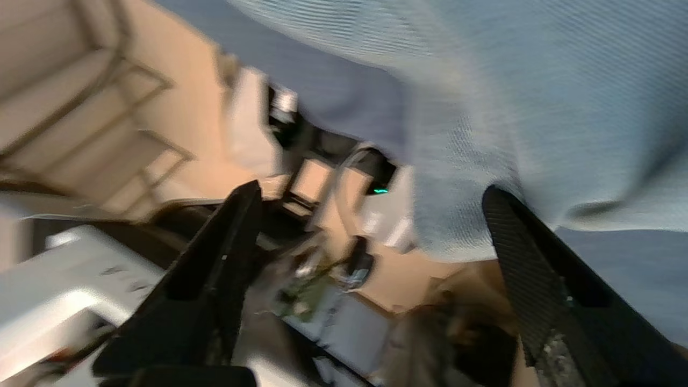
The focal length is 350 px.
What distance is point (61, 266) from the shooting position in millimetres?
318

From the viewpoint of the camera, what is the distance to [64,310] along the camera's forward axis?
0.300 meters

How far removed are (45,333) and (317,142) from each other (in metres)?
0.584

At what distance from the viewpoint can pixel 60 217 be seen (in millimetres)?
362

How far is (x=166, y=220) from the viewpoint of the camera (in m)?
0.428

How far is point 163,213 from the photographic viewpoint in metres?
0.431

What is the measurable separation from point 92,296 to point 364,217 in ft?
2.142

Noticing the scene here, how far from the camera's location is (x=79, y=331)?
318 mm

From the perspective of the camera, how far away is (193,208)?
461 millimetres

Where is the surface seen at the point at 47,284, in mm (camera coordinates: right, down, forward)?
(-260, 78, 300)

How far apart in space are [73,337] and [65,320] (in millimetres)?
22

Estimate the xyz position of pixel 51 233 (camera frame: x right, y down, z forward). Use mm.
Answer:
(-305, 39, 357)

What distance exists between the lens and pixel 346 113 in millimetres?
188

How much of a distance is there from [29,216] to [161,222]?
0.120 m

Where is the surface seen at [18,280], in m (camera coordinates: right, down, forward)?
(-0.281, 0.073, 0.296)

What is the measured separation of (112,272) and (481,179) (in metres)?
0.354

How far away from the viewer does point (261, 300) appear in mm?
401

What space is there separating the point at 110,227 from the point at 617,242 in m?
0.440
